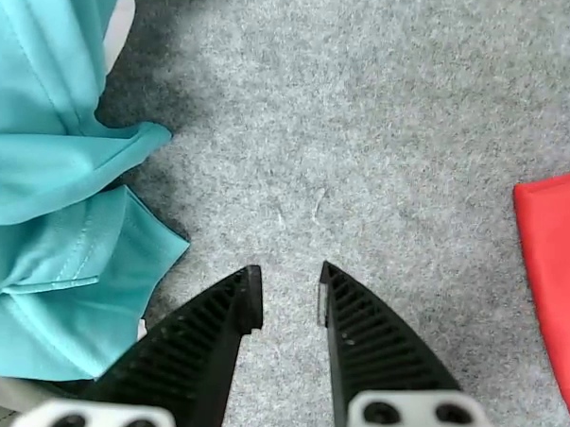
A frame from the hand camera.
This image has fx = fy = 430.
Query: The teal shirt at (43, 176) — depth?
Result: roughly 15.3 cm
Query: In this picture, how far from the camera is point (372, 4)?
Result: roughly 20.8 cm
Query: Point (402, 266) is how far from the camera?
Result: roughly 23.8 cm
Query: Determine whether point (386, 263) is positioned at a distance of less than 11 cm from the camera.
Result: no
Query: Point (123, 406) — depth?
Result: roughly 7.6 cm
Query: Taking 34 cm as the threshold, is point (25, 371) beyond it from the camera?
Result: no
